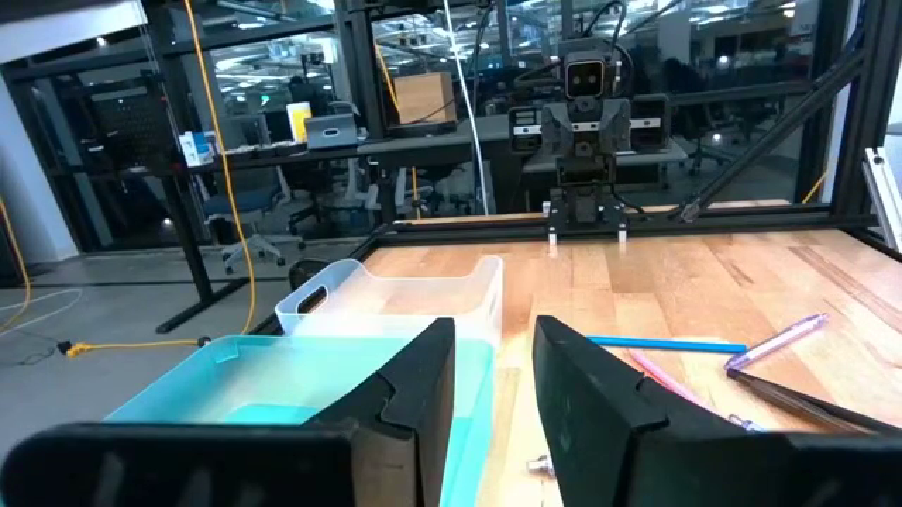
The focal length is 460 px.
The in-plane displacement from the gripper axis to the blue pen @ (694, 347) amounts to 20.5 centimetres right and 16.1 centimetres down.
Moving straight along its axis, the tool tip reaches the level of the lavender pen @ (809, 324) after 27.6 centimetres.
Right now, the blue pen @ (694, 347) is 37.1 centimetres from the gripper tips.
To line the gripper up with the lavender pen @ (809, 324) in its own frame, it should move 31.6 centimetres right and 14.5 centimetres down.
